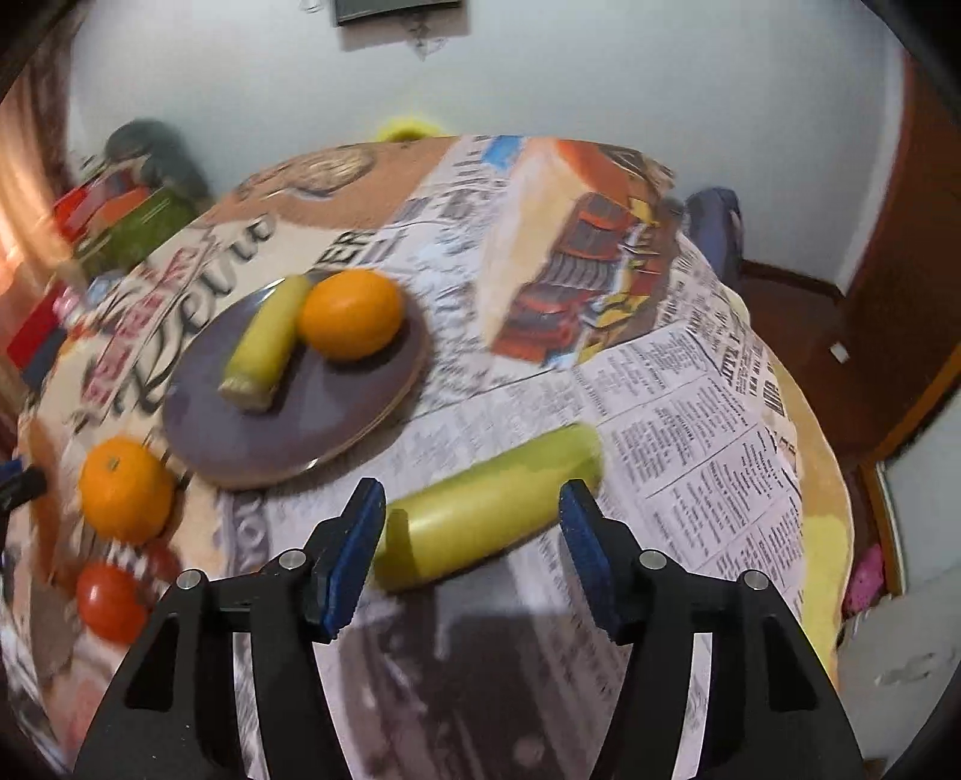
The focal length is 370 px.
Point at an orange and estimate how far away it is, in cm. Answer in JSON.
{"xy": [352, 312], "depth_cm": 19.7}
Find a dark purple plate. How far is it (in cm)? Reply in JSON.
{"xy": [325, 404], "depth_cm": 20.5}
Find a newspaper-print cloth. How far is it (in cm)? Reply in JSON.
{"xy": [545, 261], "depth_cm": 27.9}
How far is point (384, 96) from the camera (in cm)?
88.3
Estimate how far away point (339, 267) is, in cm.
30.7
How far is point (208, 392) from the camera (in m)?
0.210
